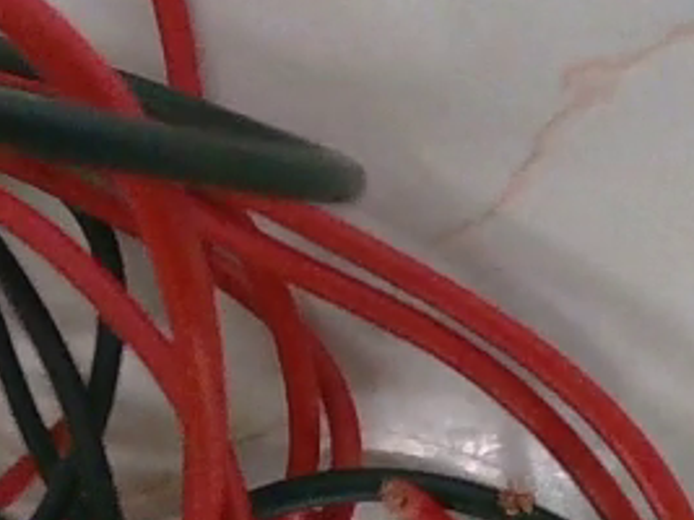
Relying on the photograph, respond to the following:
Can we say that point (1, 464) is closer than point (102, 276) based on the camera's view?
No

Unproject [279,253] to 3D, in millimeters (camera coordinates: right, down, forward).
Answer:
(-7, -1, 98)

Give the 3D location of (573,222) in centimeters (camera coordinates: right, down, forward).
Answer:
(2.1, -0.3, 9.8)

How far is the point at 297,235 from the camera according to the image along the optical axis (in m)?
0.099

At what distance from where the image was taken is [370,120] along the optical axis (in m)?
0.101

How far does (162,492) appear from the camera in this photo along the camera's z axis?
0.125 meters

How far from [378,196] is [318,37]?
0.054 feet

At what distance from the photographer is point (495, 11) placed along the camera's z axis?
0.309ft

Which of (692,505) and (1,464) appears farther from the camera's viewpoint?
(1,464)

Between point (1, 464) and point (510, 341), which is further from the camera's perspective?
point (1, 464)

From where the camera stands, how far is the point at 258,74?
4.05 inches

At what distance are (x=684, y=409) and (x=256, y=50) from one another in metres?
0.054

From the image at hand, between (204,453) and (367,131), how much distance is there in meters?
0.035

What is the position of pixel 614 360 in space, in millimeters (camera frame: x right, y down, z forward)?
(25, 10, 101)

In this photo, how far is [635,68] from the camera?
0.303 feet

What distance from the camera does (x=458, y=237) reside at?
0.102m

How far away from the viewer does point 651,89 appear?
0.303 ft

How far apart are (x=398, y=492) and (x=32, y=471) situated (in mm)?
47

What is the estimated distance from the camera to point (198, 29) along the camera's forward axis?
10.3 centimetres

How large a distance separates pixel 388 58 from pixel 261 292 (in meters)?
0.026

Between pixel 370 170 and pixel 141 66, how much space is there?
0.027 m
